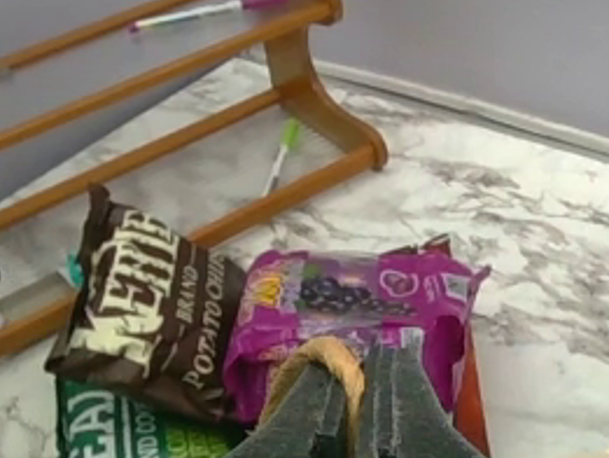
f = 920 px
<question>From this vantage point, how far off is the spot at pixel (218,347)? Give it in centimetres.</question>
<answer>59.8</answer>
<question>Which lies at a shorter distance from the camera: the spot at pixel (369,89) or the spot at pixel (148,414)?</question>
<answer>spot at pixel (148,414)</answer>
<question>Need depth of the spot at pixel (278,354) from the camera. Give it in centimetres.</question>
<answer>53.6</answer>
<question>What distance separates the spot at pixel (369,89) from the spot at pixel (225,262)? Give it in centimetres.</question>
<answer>38.6</answer>
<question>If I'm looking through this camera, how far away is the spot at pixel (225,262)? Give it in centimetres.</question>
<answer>67.9</answer>
